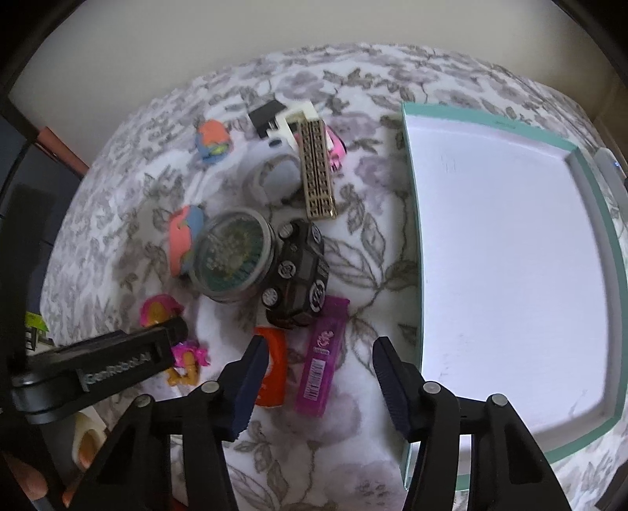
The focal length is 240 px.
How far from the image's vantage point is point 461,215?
157mm

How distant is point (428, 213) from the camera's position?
0.16m

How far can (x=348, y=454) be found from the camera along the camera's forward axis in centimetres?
12.9

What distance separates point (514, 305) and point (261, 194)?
0.703 ft

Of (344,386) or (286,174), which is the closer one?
(344,386)

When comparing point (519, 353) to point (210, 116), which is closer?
point (519, 353)

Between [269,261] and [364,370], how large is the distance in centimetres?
9.2

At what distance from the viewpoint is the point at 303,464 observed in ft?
0.43

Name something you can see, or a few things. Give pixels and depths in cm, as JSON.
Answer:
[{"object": "tray", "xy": [510, 275], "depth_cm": 13.5}, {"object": "toy car", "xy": [300, 271], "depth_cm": 14.1}, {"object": "round tin", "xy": [231, 255], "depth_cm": 16.0}]

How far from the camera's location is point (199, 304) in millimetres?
187

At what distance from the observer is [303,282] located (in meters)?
0.14

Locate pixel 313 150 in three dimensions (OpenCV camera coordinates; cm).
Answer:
(-0.4, -9.4, 16.2)

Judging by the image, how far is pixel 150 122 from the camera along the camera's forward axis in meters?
0.36

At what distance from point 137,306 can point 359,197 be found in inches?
9.68

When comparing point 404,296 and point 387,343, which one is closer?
point 387,343

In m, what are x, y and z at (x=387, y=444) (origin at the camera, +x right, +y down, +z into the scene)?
(0.045, 0.110, 0.126)

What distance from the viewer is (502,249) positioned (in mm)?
142

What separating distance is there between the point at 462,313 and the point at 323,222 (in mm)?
121
